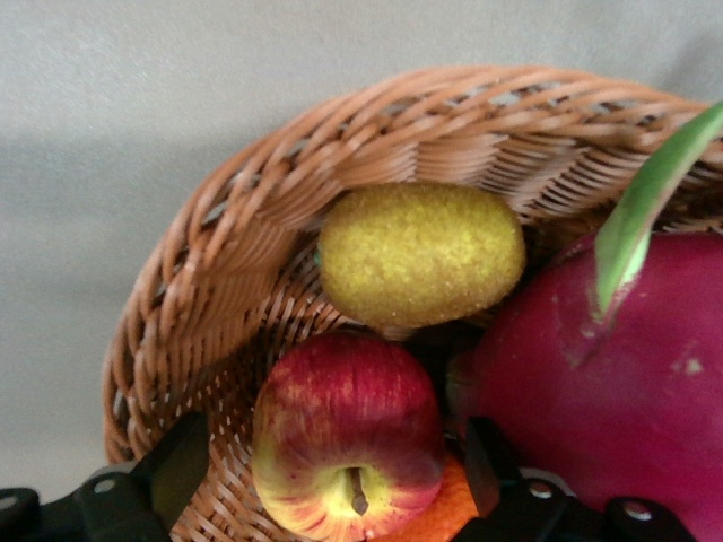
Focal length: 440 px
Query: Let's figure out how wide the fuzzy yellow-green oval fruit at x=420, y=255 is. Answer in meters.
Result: 0.043 meters
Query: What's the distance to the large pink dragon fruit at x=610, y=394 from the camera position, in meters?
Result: 0.103 meters
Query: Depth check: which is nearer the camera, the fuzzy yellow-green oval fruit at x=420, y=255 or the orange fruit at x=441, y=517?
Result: the fuzzy yellow-green oval fruit
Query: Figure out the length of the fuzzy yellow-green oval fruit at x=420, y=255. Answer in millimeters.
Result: 64 millimeters
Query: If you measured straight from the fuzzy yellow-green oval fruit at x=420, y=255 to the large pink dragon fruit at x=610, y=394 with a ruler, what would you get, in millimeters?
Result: 57 millimeters
